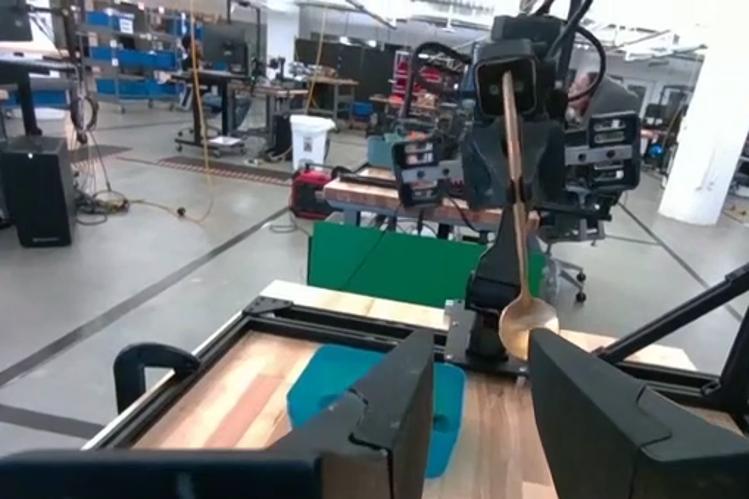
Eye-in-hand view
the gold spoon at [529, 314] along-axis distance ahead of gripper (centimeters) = 18
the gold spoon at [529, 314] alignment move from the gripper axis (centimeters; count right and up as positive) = [5, -8]
